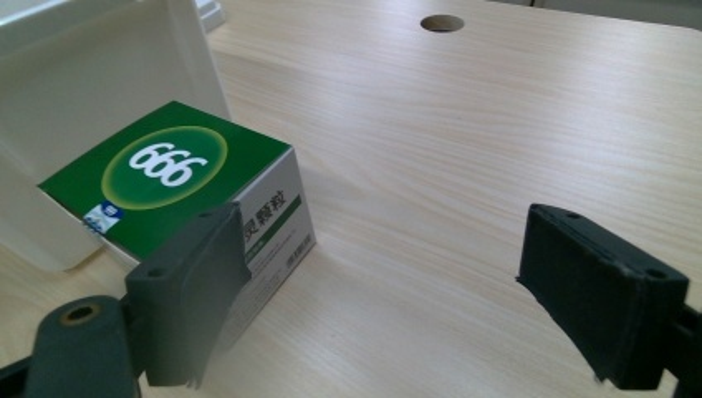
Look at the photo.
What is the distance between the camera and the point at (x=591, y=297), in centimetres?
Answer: 7.5 cm.
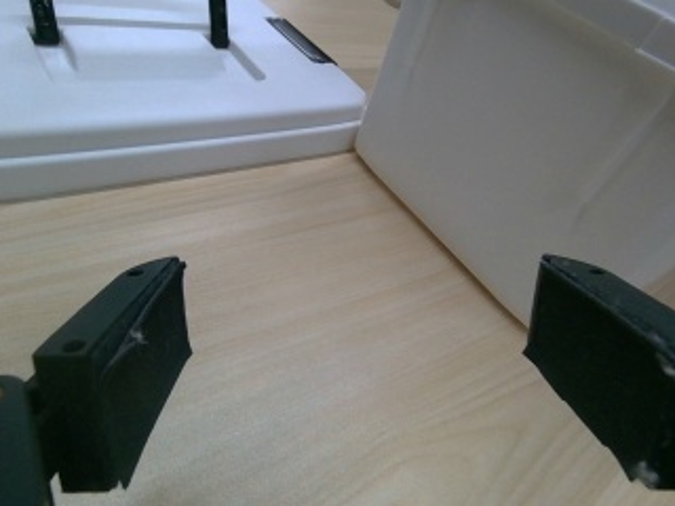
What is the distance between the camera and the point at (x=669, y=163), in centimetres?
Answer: 16.5 cm.
